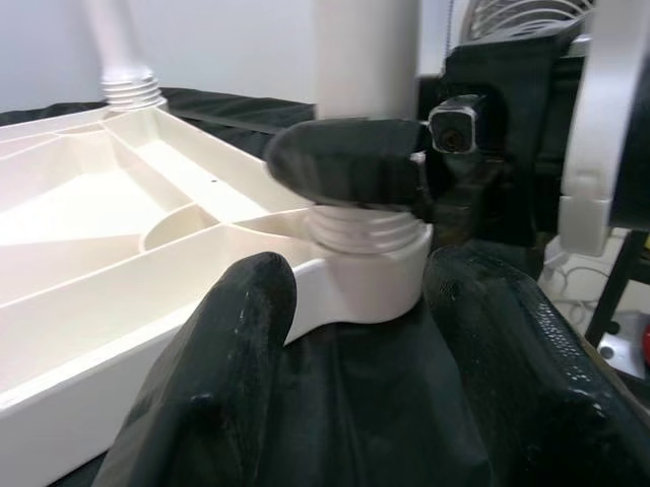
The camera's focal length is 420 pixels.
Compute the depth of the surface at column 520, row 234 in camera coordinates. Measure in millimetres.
107 mm or so.
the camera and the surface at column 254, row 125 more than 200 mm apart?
yes
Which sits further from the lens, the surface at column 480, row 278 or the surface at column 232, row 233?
My answer is the surface at column 232, row 233.
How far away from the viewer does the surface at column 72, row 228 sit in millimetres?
It's about 253 mm away.
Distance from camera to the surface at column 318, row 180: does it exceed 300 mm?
no
